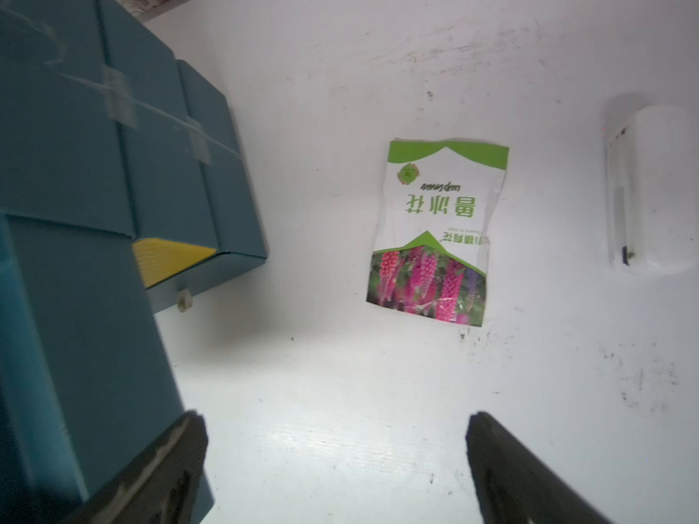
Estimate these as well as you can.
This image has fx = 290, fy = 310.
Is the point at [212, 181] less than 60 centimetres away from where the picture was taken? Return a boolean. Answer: true
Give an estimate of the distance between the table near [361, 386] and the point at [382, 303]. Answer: 7.6 centimetres
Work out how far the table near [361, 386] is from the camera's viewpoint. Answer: 28.0 centimetres
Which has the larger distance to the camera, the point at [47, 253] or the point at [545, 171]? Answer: the point at [545, 171]
